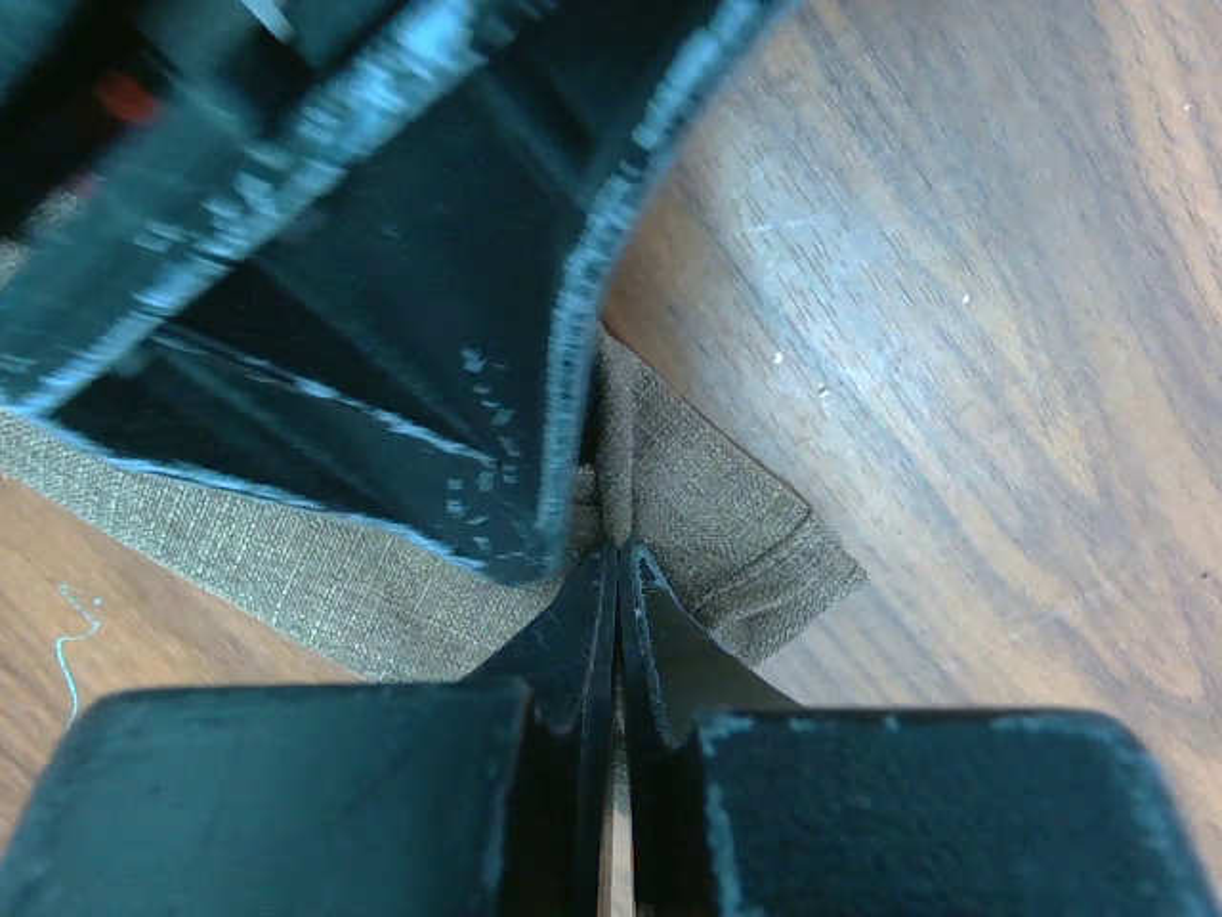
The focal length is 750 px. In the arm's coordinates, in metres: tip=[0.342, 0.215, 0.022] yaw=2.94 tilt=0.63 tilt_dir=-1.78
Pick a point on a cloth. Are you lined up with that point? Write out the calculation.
Cloth: at (753, 562)
Where the gripper would land if lowered straight down: (619, 540)
Gap right in the image ≈ 0.027 m
Gap up in the image ≈ -0.003 m
Image right, in the arm's axes = (cos(yaw), sin(yaw)) = (cos(2.94), sin(2.94)) = (-0.980, 0.200)
Image up, in the arm's axes = (-sin(yaw), cos(yaw)) = (-0.200, -0.980)
Move = gap right * image right + gap up * image up = 0.027 * (-0.980, 0.200) + (-0.003) * (-0.200, -0.980) = (-0.026, 0.008) m
New position = tip + move = (0.342, 0.215) + (-0.026, 0.008) = (0.316, 0.223) m
Distance to move = sqrt((-0.026)^2 + 0.008^2) = 0.027 m
Lined up (within 0.02 m)? 0.027 >= 0.02, so no
